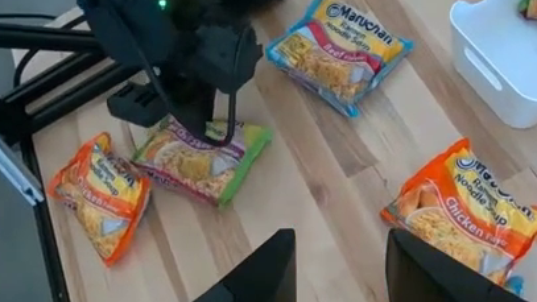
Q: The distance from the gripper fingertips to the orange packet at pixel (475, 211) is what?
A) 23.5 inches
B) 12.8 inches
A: B
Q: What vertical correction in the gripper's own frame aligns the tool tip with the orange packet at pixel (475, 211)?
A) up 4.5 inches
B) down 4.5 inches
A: B
